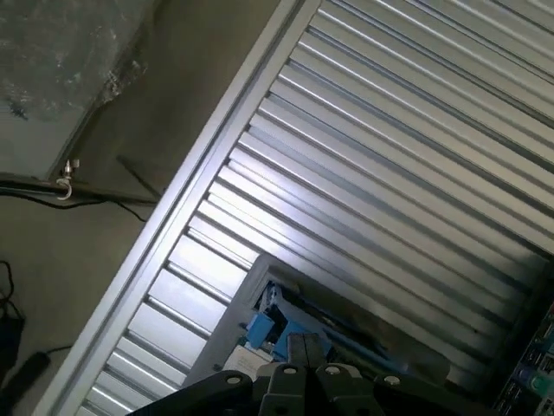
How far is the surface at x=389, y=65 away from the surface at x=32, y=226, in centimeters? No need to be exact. 131 centimeters.
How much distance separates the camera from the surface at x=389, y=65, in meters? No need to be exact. 0.35 meters.
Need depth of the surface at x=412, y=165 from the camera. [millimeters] 338 millimeters.
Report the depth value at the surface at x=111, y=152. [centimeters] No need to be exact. 121 centimeters.
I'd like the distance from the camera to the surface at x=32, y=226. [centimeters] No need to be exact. 119 centimeters.
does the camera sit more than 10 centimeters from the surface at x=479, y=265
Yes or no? Yes.
